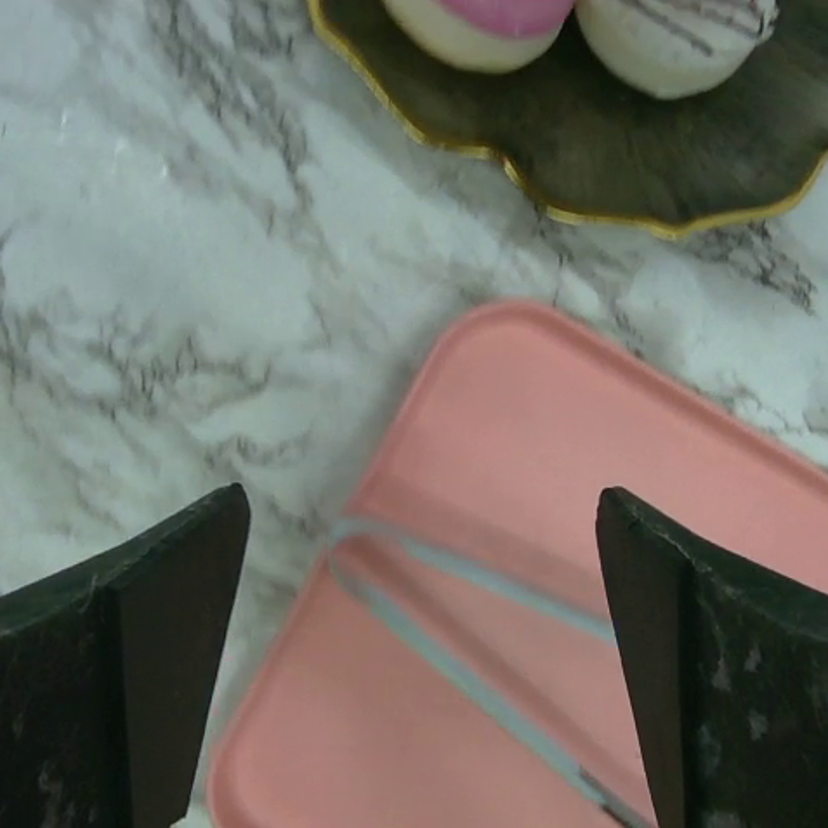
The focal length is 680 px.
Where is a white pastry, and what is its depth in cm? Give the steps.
Location: (670, 46)
Opposite edges: (591, 46), (754, 46)
Size in pixels = 754 - 591 = 163 px
Real size ≈ 5.4 cm
Distance = focal length × real size / size in pixels = 680 × 5.4 / 163 = 22.5 cm
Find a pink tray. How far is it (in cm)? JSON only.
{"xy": [528, 415], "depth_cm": 25.2}
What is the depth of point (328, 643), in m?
0.245
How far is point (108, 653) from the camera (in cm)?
8.1
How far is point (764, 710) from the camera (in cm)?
7.3
